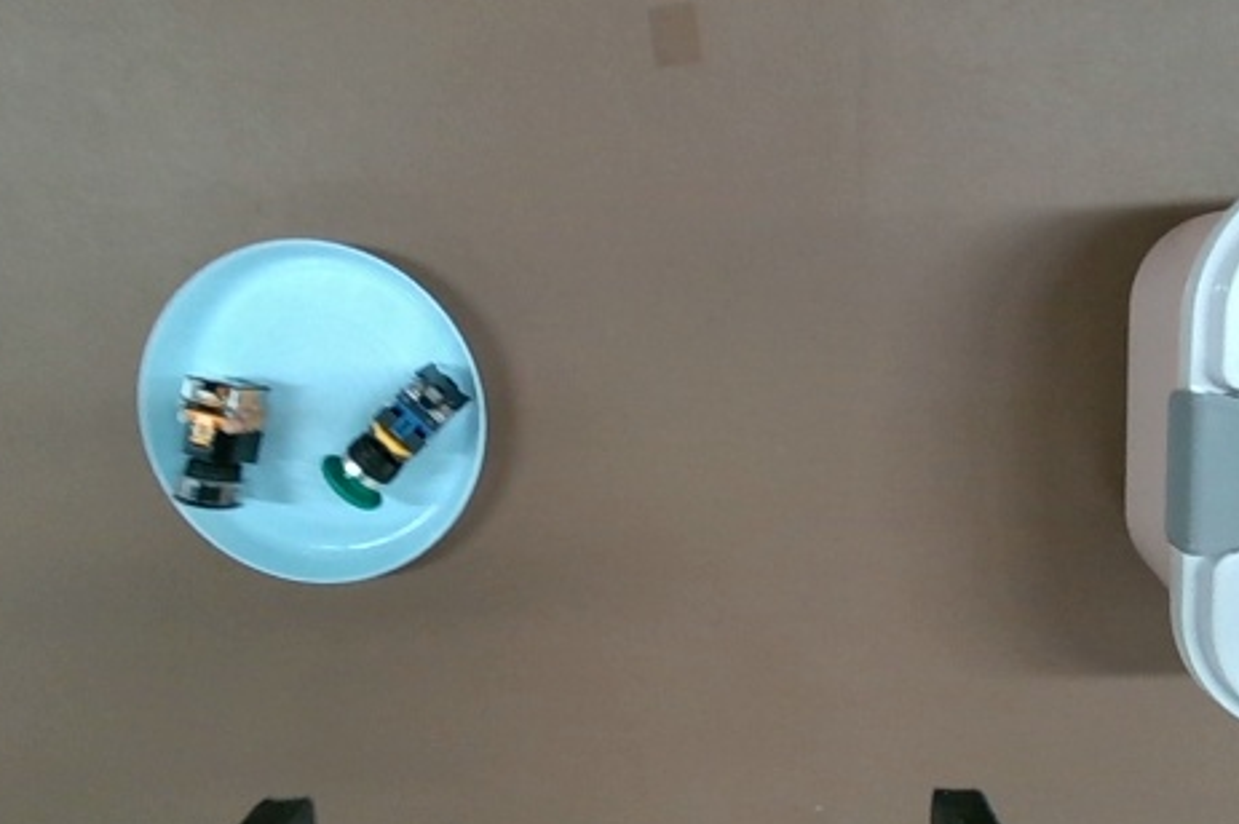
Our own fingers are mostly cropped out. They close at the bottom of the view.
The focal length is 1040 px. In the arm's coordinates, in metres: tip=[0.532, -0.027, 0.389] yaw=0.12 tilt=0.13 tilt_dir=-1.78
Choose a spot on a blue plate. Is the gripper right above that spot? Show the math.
Blue plate: at (322, 322)
Going straight down, the gripper lands at: (707, 384)
Error right in the image ≈ -0.205 m
Error up in the image ≈ 0.038 m
Image right, in the arm's axes = (cos(yaw), sin(yaw)) = (cos(0.12), sin(0.12)) = (0.993, 0.120)
Image up, in the arm's axes = (-sin(yaw), cos(yaw)) = (-0.120, 0.993)
Move = error right × image right + error up × image up = -0.205 × (0.993, 0.120) + 0.038 × (-0.120, 0.993) = (-0.208, 0.013) m
Goal = tip + move = (0.532, -0.027) + (-0.208, 0.013) = (0.324, -0.014) m
Distance to move = √((-0.208)² + 0.013²) = 0.208 m
Lined up (within 0.02 m)? 0.208 ≥ 0.02, so no
